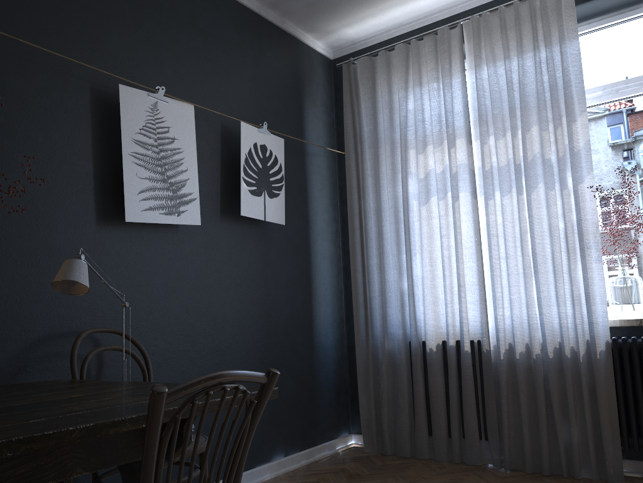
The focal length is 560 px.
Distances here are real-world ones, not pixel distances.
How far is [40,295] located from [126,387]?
0.81 meters

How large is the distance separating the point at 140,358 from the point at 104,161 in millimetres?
955

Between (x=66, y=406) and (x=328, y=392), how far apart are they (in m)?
2.69

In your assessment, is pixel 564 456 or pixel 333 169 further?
pixel 333 169

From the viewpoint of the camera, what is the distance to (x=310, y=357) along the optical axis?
3.77 meters

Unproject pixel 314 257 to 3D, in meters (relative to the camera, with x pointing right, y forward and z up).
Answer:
(-0.05, 3.93, -0.05)

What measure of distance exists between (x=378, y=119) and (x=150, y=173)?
1838mm

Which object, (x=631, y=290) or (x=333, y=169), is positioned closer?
(x=631, y=290)

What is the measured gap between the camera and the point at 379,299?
149 inches

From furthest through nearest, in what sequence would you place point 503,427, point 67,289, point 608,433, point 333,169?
1. point 333,169
2. point 503,427
3. point 608,433
4. point 67,289

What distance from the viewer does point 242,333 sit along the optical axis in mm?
3258

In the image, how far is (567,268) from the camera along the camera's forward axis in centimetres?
311

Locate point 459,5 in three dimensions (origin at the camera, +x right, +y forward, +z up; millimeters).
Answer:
(942, 3787, 1664)

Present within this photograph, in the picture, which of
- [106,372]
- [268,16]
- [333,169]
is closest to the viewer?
[106,372]

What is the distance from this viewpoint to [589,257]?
119 inches

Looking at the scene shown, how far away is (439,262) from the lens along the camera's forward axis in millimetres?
3611

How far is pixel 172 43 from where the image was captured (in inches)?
121

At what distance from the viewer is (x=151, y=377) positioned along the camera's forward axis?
2501mm

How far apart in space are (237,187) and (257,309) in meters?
0.75

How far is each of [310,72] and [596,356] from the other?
2.71 meters

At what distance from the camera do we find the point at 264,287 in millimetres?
3464

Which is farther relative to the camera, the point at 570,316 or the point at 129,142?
the point at 570,316

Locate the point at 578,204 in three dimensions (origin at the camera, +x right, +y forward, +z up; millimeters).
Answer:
(1419, 3079, 256)
